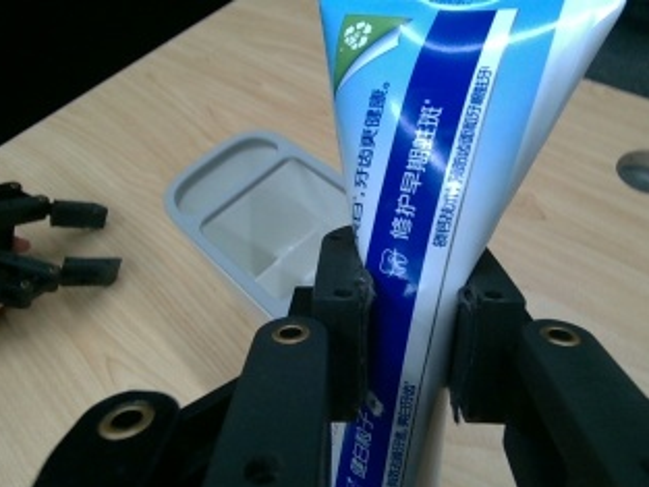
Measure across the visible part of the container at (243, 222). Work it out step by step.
Physical size ≈ 7.7 cm
Edges: (214, 261), (314, 158)
Size in pixels = √((314 - 214)² + (261 - 158)²) = 144 px
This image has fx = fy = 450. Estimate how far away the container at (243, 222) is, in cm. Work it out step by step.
Distance = focal length · physical size / size in pixels = 450 · 7.7 / 144 = 24.1 cm
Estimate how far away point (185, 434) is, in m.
0.065
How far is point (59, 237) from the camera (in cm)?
39.1
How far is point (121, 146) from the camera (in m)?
0.450
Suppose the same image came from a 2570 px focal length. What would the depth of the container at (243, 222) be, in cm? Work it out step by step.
Distance = focal length · physical size / size in pixels = 2570 · 7.7 / 144 = 137.4 cm
